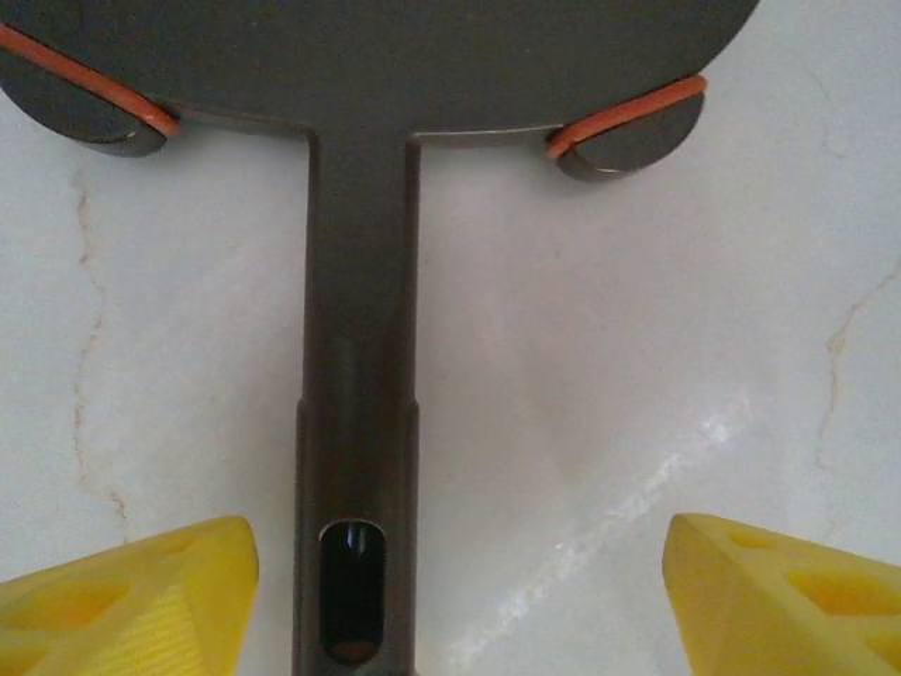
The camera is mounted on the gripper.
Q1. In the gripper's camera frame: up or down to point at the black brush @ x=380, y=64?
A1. Up.

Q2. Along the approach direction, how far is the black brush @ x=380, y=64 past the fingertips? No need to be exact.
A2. 3 centimeters.

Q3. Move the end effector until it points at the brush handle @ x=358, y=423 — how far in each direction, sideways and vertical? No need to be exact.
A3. 2 centimeters to the left / 2 centimeters up.

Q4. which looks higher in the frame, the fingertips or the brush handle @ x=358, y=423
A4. The brush handle @ x=358, y=423.

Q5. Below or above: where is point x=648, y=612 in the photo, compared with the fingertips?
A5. Below.

